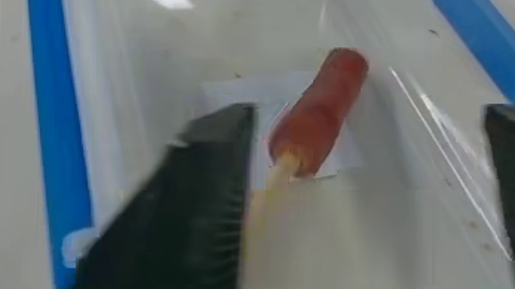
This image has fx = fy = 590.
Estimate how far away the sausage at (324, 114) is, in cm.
21.2
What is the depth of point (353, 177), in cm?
21.3
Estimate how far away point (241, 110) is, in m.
0.10
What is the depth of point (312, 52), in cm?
25.4
